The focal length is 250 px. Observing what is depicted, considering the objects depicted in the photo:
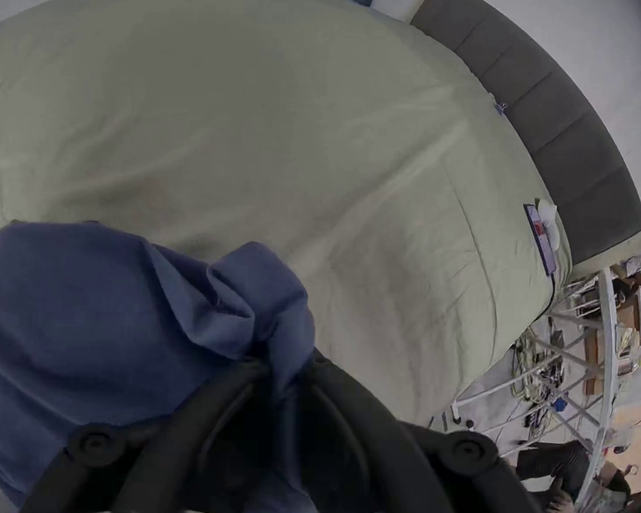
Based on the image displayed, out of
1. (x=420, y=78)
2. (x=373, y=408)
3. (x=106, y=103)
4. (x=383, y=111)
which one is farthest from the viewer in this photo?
(x=420, y=78)

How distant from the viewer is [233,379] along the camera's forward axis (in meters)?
0.08

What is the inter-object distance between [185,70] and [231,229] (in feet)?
0.66

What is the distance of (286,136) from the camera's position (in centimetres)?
21.5

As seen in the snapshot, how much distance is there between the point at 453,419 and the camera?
0.76m

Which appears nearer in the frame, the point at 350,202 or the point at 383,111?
the point at 350,202

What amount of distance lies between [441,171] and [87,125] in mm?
409

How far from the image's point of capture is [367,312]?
196 millimetres

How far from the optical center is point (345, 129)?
0.25 meters

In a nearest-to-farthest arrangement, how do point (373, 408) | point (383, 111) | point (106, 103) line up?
1. point (373, 408)
2. point (106, 103)
3. point (383, 111)

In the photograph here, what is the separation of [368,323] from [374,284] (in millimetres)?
33

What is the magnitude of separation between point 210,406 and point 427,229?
0.834 ft

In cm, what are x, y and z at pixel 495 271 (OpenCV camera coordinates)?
(24.5, 2.3, 29.9)

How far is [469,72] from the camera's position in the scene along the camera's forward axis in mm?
572

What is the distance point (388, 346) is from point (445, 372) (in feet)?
0.27

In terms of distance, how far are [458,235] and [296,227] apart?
209 mm

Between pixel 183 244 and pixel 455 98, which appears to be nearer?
pixel 183 244

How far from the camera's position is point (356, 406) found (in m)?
0.07

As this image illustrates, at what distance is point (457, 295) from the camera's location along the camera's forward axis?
0.25 metres

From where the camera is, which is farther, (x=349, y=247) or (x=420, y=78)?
(x=420, y=78)

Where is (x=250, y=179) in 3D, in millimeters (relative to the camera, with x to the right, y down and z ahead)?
(-55, -61, 186)

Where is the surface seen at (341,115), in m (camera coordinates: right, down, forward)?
(0.029, -0.162, 0.259)

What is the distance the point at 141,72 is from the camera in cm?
17.2
